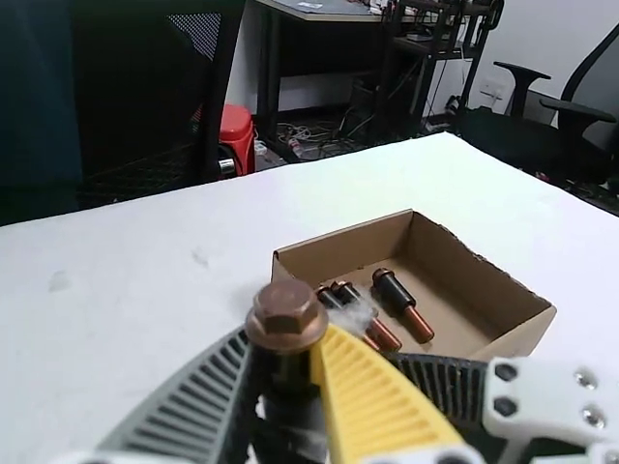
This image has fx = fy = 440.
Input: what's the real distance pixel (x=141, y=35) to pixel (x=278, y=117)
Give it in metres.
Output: I get 2.02 metres.
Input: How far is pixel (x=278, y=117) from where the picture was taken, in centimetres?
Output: It's 249 centimetres away.
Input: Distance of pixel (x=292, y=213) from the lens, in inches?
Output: Somewhere near 19 inches.
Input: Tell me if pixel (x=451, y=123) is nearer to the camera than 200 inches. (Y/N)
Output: Y
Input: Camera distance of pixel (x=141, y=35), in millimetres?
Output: It's roughly 513 millimetres from the lens.
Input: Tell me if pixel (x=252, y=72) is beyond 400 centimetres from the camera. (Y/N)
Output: N
